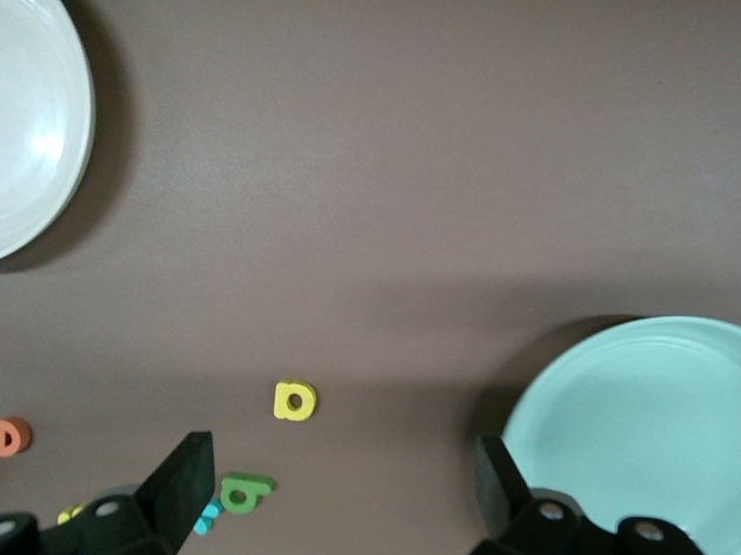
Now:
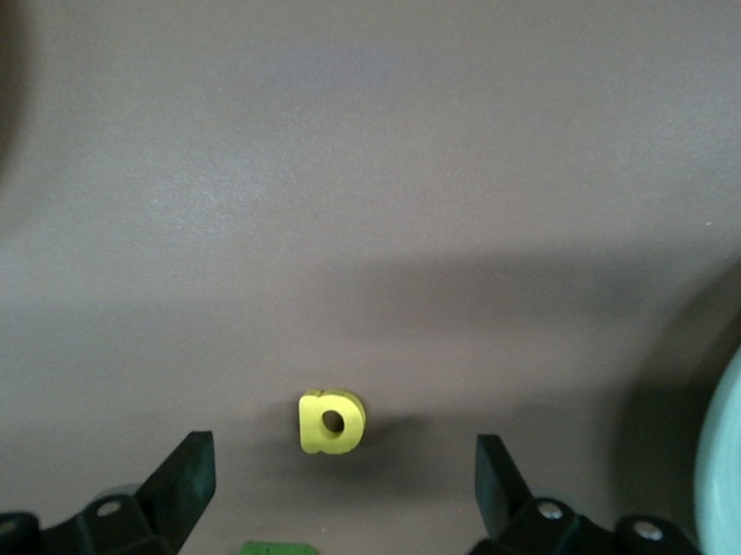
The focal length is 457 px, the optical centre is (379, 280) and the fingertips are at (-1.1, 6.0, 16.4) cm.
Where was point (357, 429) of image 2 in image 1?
[310, 406]
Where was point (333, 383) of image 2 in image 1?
[299, 376]
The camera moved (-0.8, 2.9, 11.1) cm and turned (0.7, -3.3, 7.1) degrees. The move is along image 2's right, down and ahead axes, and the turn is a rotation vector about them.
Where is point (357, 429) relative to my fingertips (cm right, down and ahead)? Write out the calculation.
In image 1: (310, 406)
Lens distortion: small, but there's too little parallax to triangulate reliably
Depth by eye ≈ 17.9 cm
Right of the camera = (x - centre x) * depth / focal length = (357 - 379) * 17.9 / 457 = -0.9 cm
Down from the camera = (y - centre y) * depth / focal length = (429 - 280) * 17.9 / 457 = 5.8 cm
From the fingertips = (right, down, depth) - fingertips = (-0.9, 5.8, 17.9) - (-1.1, 6.0, 16.4) = (0.2, -0.2, 1.5) cm
Between the fingers? no
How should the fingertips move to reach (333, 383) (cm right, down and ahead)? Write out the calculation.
In image 1: (299, 376)
Lens distortion: small
Without the rotation = (299, 376) rotated by (-0.7, 3.3, -7.1) degrees = (338, 389)
Parallax in y = 389 - 383 = 6 px, too small to triangulate
Depth by eye ≈ 18.3 cm
Right of the camera = (x - centre x) * depth / focal length = (333 - 379) * 18.3 / 457 = -1.8 cm
Down from the camera = (y - centre y) * depth / focal length = (383 - 280) * 18.3 / 457 = 4.1 cm
From the fingertips = (right, down, depth) - fingertips = (-1.8, 4.1, 18.3) - (-1.1, 6.0, 16.4) = (-0.7, -1.9, 1.9) cm
Between the fingers? no
